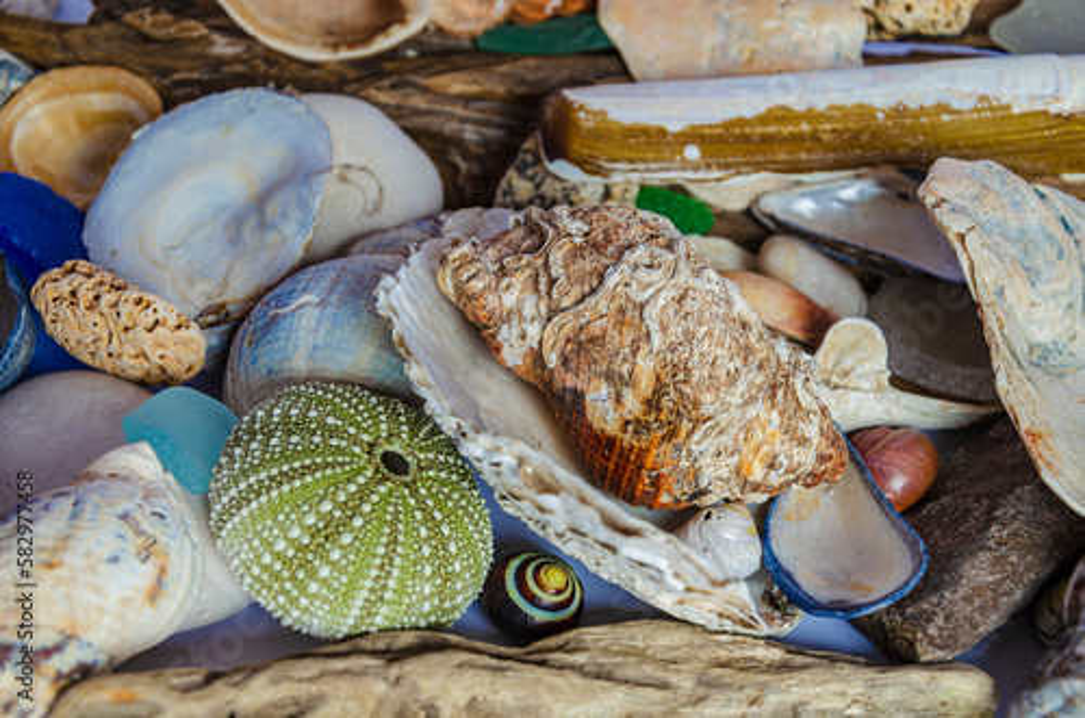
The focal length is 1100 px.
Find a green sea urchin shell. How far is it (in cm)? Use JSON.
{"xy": [350, 513], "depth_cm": 15.5}
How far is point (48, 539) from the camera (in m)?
0.145
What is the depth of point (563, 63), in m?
0.219
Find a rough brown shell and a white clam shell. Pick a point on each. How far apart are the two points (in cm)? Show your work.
Rough brown shell: at (647, 359), depth ≈ 15.9 cm
White clam shell: at (547, 458), depth ≈ 15.5 cm
Gap across the image ≈ 2.0 cm
Depth gap = 15.9 - 15.5 = 0.4 cm
Distance = √(gap across the image² + depth gap²) = √(2.0² + 0.4²) = 2.0 cm
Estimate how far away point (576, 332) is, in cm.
16.2
